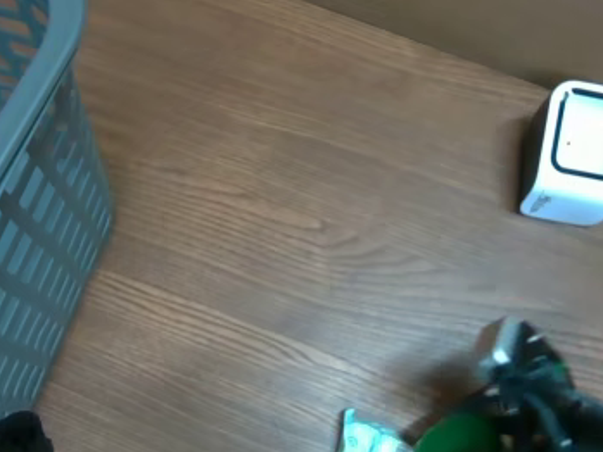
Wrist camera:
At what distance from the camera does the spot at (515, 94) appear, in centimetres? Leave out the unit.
64.1
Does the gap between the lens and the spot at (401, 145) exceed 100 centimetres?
no
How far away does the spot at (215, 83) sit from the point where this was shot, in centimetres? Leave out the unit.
62.2
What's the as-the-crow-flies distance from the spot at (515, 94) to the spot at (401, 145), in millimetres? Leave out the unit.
157
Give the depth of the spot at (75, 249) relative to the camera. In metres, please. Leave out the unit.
0.445
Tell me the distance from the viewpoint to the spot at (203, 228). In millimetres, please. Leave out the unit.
562
